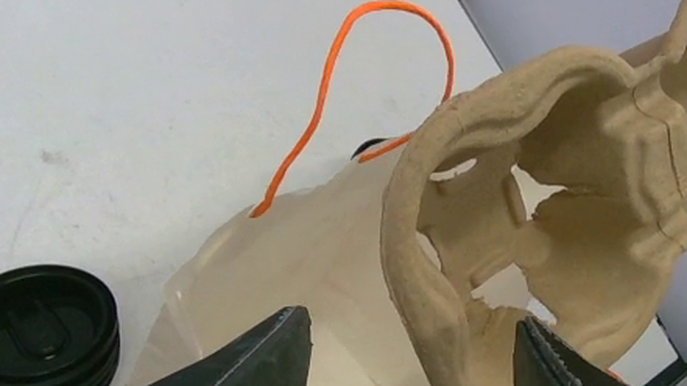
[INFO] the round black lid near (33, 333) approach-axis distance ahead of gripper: 0.116 m
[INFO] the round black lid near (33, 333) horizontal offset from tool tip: 0.244 m to the left
